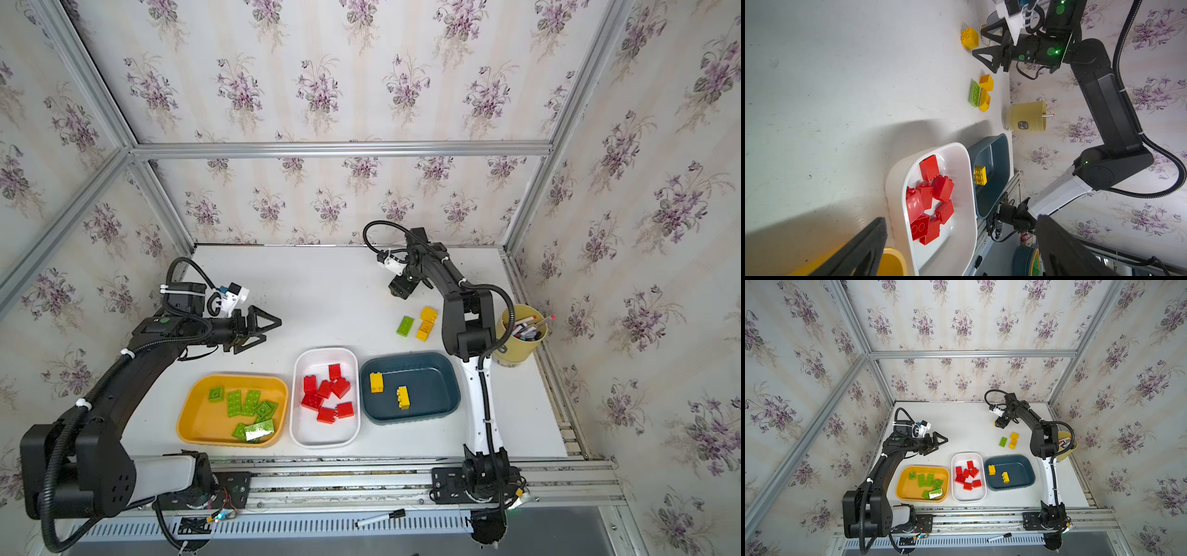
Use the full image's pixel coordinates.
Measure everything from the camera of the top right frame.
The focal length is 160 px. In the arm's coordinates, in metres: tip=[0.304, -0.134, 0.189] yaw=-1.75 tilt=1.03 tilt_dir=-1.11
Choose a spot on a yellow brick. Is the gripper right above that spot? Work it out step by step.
Yellow brick: at (969, 38)
Where the gripper would land: (848, 184)
Offset right in the picture ≈ 0.250 m
Offset up in the picture ≈ 0.315 m
Picture right, in the arm's axes = (cos(yaw), sin(yaw)) = (cos(-1.75), sin(-1.75)) = (-0.178, -0.984)
Picture up, in the arm's axes = (-sin(yaw), cos(yaw)) = (0.984, -0.178)
Move = offset right × picture right + offset up × picture up = 0.250 × (-0.178, -0.984) + 0.315 × (0.984, -0.178) = (0.265, -0.302) m
Goal = tip + move = (0.304, -0.134) + (0.265, -0.302) = (0.569, -0.436) m
Distance to move = √(0.265² + (-0.302)²) = 0.402 m
Lined up (within 0.02 m)? 0.402 ≥ 0.02, so no
